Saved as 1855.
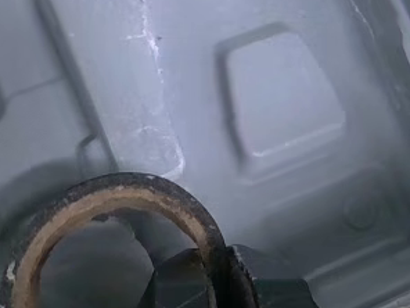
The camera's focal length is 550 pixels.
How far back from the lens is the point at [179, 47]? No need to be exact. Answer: The point at [179, 47] sits about 132 mm away.
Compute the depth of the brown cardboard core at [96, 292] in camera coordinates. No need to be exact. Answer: Its depth is about 108 mm.
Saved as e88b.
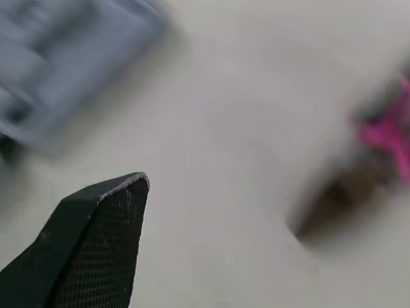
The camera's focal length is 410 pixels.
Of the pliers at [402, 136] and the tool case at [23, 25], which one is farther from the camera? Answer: The tool case sits farther back.
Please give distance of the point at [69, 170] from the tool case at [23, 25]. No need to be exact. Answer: Approximately 126 mm.
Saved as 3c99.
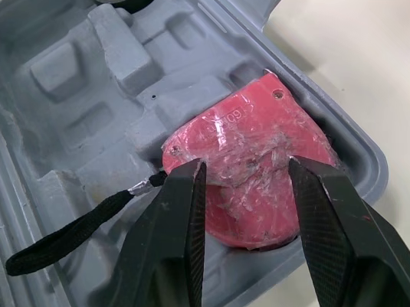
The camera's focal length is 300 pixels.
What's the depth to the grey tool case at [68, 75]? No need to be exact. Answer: The depth is 148 mm.
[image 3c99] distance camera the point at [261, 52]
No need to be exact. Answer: About 125 mm.
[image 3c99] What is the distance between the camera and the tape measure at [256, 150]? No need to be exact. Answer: The camera is 102 mm from the tape measure at [256, 150].
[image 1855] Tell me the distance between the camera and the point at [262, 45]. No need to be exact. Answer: It's roughly 134 mm from the lens.
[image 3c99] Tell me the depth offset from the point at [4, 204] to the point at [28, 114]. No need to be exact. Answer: The point at [28, 114] is 25 mm farther back.
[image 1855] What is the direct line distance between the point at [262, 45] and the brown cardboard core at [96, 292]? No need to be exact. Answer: Roughly 69 mm.
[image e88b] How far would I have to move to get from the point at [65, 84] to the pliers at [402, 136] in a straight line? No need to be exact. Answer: Somewhere around 200 mm.
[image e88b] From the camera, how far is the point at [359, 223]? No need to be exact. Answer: The camera is 182 mm from the point at [359, 223].
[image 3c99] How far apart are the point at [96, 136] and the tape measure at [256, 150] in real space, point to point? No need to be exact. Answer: My estimate is 71 mm.
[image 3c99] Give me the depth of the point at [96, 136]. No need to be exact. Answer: 132 mm, roughly.
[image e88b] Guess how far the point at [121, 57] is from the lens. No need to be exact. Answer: The camera is 258 mm from the point at [121, 57].
